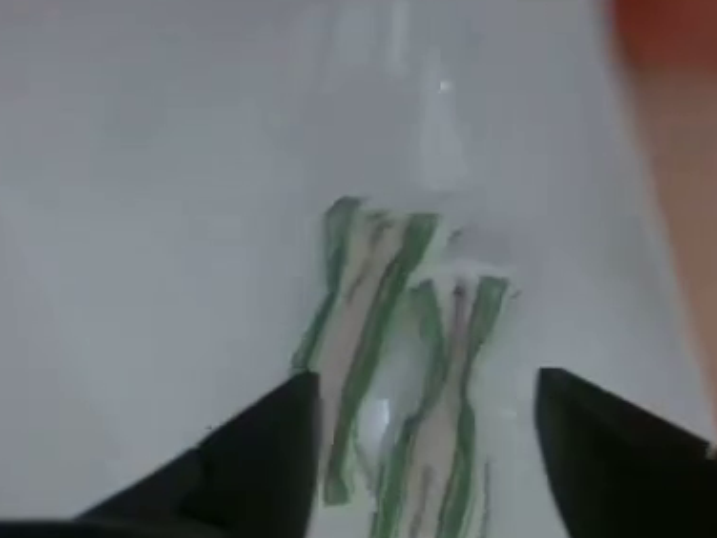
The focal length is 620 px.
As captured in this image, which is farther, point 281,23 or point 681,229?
point 681,229

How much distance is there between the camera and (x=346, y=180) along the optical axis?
0.149 metres

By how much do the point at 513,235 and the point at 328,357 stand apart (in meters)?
0.056

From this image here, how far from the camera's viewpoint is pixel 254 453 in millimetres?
72

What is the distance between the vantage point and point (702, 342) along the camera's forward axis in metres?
0.175

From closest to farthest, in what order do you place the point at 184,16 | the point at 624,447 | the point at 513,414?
1. the point at 624,447
2. the point at 184,16
3. the point at 513,414

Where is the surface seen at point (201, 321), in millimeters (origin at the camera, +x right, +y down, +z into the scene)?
(-39, 13, 155)

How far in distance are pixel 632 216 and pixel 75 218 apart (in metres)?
0.139

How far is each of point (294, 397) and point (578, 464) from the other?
0.042m

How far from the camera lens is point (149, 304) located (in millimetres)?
154

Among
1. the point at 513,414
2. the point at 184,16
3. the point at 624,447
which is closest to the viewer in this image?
the point at 624,447

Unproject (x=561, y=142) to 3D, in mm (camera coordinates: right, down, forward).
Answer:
(50, -31, 151)

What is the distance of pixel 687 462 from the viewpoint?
0.223 feet

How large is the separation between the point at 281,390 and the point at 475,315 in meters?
0.075

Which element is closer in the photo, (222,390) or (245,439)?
(245,439)

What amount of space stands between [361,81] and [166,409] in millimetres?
96

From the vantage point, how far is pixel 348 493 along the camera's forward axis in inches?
6.58

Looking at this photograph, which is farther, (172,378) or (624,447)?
(172,378)

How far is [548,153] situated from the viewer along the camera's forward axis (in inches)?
5.95

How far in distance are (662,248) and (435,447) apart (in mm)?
81

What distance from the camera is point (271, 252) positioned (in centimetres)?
15.2

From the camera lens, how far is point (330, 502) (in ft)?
0.551

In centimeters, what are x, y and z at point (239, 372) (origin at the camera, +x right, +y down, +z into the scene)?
(-3.1, 2.7, 15.9)
